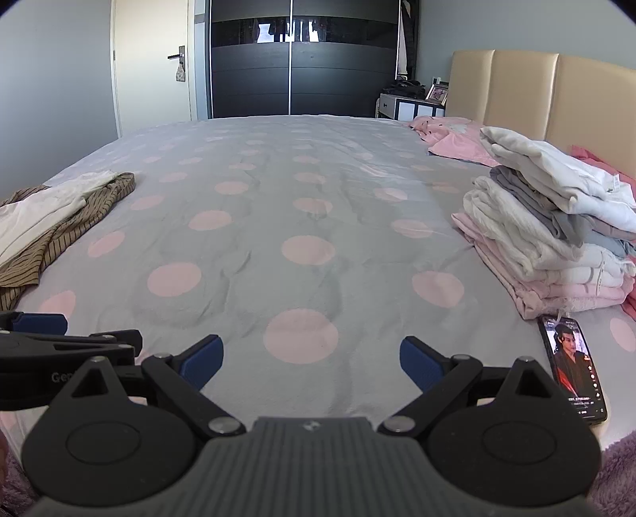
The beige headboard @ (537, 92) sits 75.4 cm from the camera.
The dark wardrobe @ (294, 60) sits 202.7 cm from the camera.
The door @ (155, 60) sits 185.4 cm from the camera.
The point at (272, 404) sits 22.3 cm from the camera.
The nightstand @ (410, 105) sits 160.9 cm from the camera.
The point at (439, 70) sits 166.8 cm from the camera.
